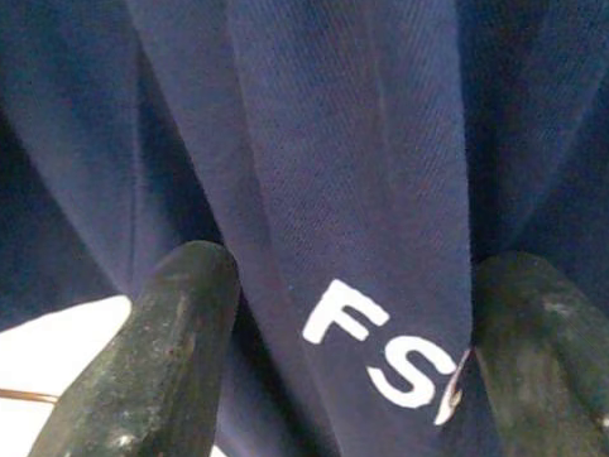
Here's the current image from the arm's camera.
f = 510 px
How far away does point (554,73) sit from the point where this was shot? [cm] 7.6
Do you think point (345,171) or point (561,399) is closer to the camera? point (561,399)
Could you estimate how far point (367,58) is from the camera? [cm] 7.5
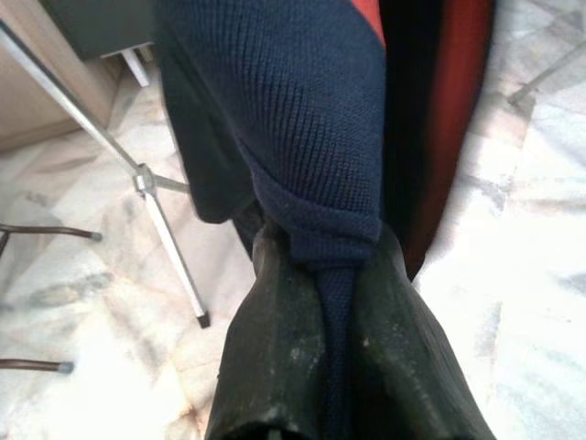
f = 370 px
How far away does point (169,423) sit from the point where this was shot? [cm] 75.7
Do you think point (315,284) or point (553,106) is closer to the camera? point (315,284)
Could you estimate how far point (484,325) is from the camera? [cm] 75.9
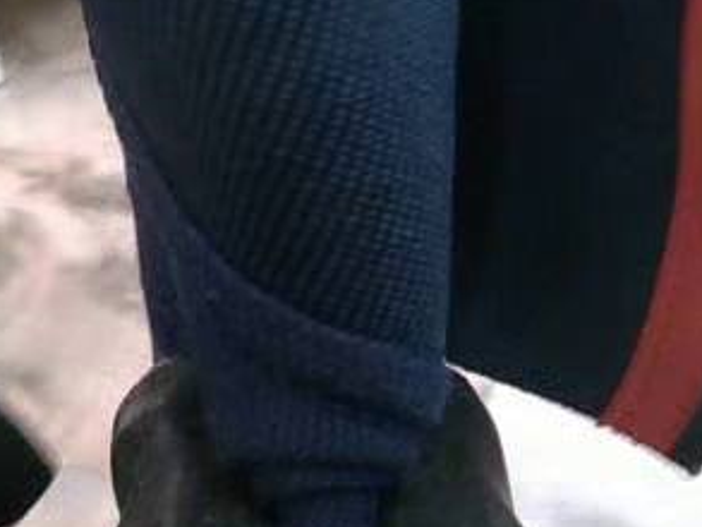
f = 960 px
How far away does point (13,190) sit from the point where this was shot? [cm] 112.0
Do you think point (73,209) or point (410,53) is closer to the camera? point (410,53)
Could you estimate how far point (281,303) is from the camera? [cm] 6.5
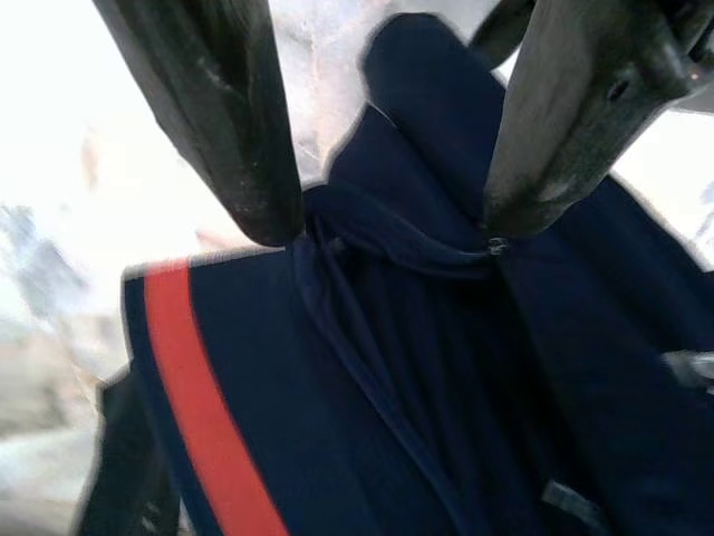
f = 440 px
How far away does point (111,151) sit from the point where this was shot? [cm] 73.9
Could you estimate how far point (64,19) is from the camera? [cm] 62.9
